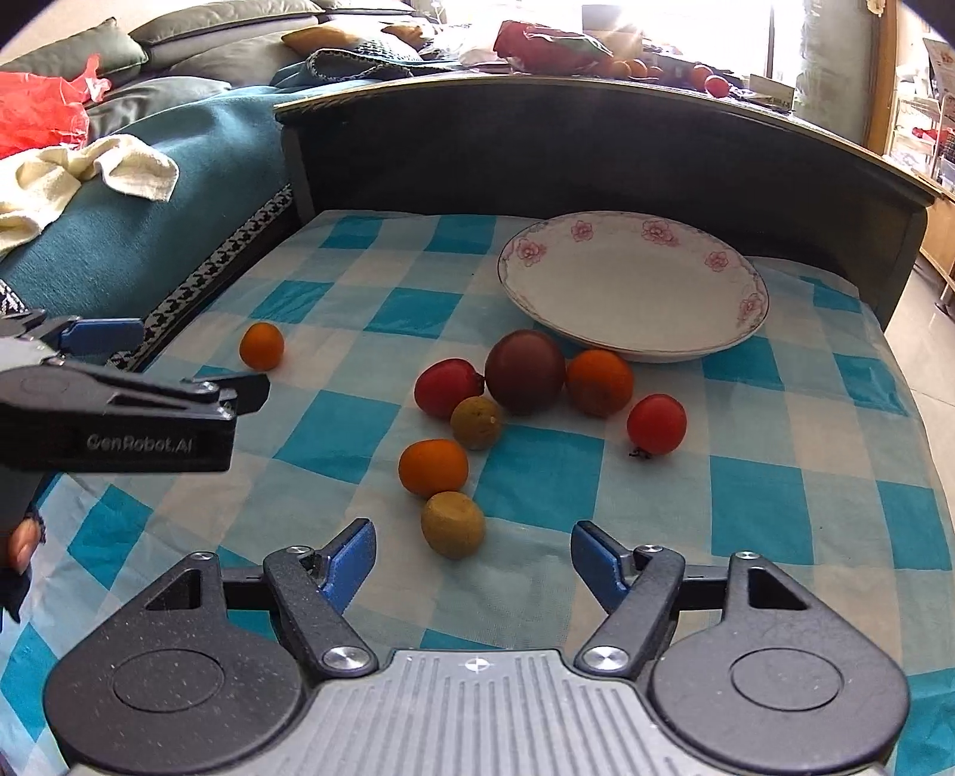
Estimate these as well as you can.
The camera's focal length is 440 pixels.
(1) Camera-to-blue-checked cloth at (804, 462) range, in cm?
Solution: 18.8 centimeters.
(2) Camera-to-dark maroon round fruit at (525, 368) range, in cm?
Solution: 21.3 centimeters.
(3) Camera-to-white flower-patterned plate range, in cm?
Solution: 28.9 centimeters.
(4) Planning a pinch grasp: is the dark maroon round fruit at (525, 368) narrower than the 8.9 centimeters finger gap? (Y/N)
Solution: Y.
